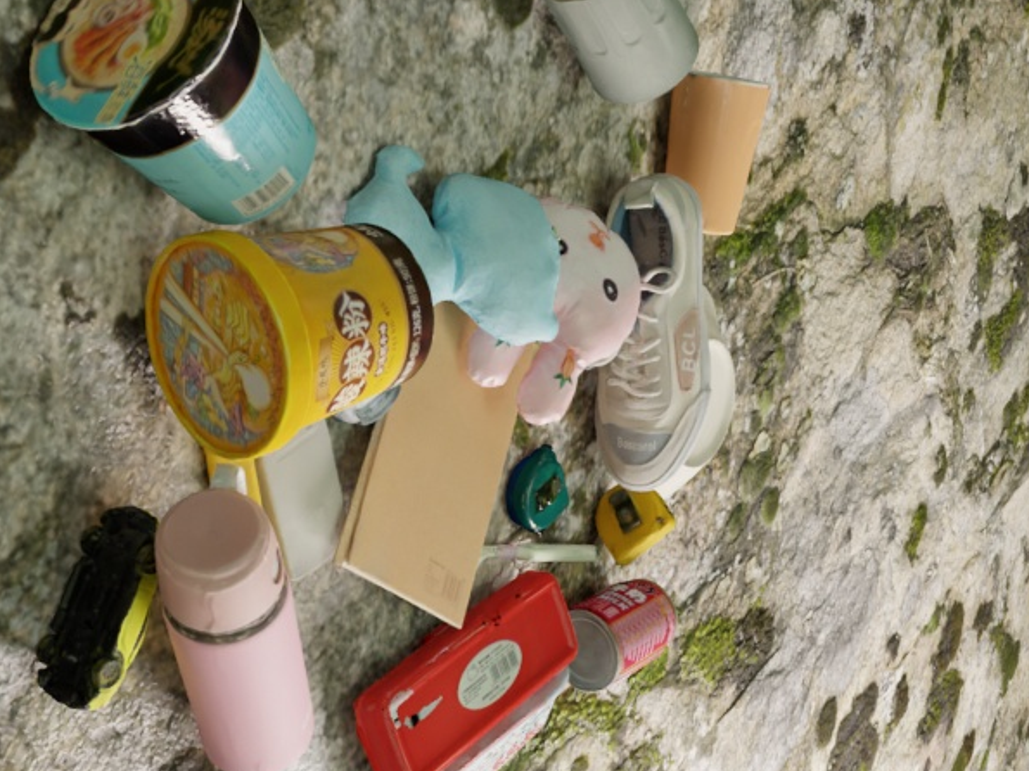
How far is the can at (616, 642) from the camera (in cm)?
123.6
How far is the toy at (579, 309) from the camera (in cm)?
108.5
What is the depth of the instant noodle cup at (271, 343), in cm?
84.1
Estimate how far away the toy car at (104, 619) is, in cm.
81.6
